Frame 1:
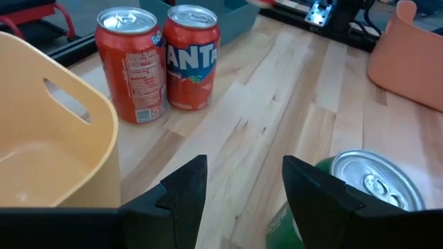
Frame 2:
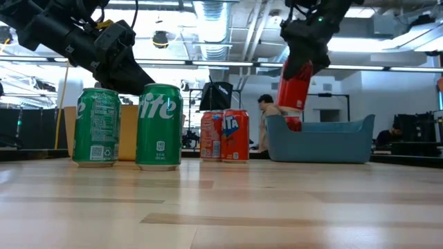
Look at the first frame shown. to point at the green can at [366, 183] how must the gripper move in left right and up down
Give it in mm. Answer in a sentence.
That's 72 millimeters to the right and 19 millimeters down.
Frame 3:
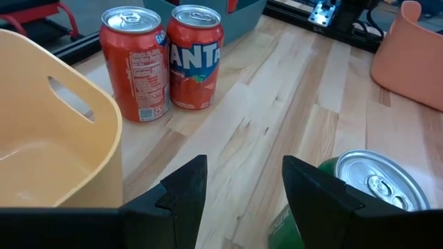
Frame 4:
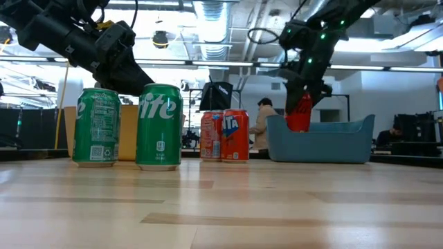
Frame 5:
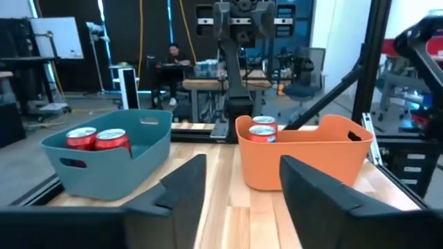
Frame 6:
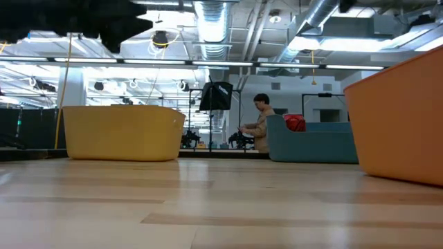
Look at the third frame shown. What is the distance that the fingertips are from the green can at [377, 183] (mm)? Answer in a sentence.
I'd put it at 83 millimeters.
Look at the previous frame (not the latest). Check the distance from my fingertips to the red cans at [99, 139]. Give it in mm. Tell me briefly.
Roughly 436 millimeters.
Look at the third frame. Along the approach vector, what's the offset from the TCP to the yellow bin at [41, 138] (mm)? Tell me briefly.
Roughly 128 millimeters ahead of the tips.
